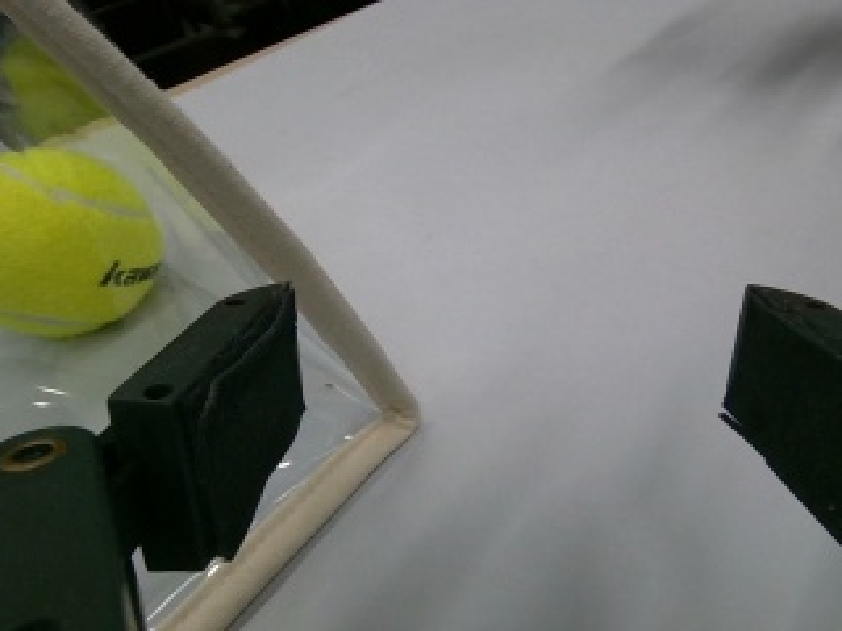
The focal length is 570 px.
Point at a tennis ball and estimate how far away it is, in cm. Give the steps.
Position in the image: (43, 230)
Endpoints: (46, 151), (46, 335)
Size in the image = 335 − 151 = 184 px
Actual size ≈ 6.3 cm
Distance = focal length × actual size / size in the image = 570 × 6.3 / 184 = 19.5 cm
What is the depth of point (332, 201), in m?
0.28
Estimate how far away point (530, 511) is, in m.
0.15
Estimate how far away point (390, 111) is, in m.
0.35
